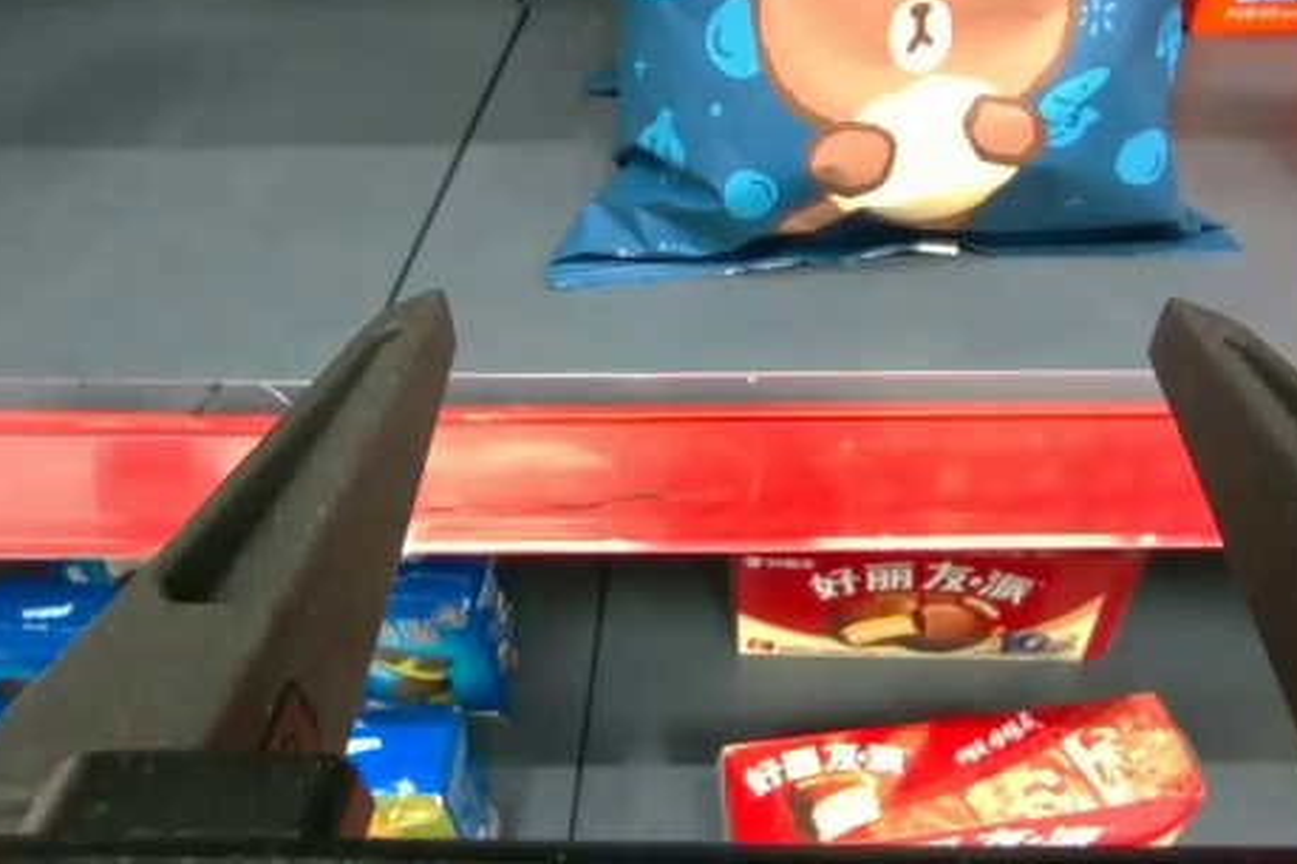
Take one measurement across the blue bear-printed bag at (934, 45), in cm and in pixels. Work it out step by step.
Actual size ≈ 15.4 cm
Edges: (620, 65), (1182, 31)
Apparent size = √((1182 - 620)² + (65 - 31)²) = 563 px
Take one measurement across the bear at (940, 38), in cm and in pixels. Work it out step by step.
Actual size ≈ 8.1 cm
Edges: (757, 38), (1071, 38)
Apparent size = 1071 - 757 = 314 px
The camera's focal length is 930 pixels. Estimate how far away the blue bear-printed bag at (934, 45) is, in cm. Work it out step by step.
Depth = focal length × actual size / apparent size = 930 × 15.4 / 563 = 25.4 cm
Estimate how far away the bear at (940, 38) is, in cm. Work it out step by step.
Depth = focal length × actual size / apparent size = 930 × 8.1 / 314 = 24.0 cm
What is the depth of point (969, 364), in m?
0.240
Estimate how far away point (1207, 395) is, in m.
0.111
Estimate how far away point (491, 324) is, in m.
0.261
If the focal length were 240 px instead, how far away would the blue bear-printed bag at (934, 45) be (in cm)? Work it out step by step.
Depth = focal length × actual size / apparent size = 240 × 15.4 / 563 = 6.6 cm
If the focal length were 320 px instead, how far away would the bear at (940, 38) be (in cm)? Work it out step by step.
Depth = focal length × actual size / apparent size = 320 × 8.1 / 314 = 8.3 cm
